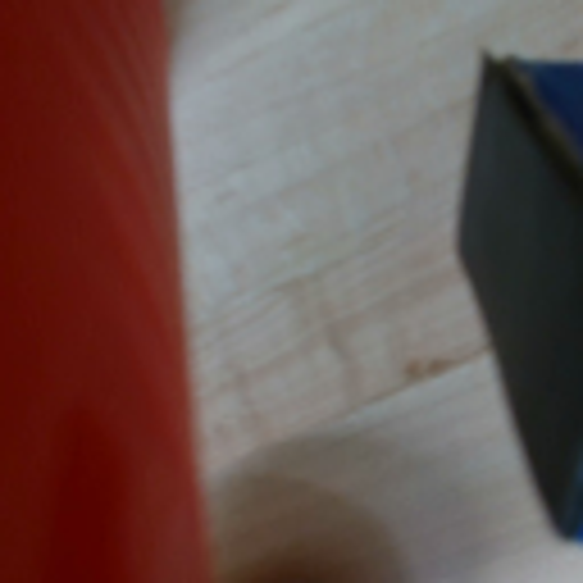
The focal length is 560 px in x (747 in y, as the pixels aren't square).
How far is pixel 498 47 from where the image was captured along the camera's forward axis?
98 millimetres

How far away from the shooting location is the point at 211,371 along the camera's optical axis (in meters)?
0.128

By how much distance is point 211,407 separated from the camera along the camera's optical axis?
134 millimetres

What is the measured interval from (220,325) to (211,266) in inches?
0.47

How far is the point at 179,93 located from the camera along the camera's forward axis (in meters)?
0.099

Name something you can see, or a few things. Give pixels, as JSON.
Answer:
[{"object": "cup", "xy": [88, 298]}, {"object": "blue panel", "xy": [530, 252]}]

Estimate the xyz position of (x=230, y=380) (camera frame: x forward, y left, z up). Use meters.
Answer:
(0.130, 0.014, -0.016)

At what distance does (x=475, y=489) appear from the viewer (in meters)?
0.151

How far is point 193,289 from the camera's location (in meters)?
0.118

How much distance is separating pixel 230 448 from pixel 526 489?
0.260ft

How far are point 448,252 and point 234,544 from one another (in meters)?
0.088

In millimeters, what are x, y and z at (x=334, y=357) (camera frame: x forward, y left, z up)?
(127, -10, -11)

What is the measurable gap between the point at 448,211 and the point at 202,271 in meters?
0.050

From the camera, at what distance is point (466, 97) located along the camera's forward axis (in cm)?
10.2

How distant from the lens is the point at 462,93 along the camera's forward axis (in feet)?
0.332
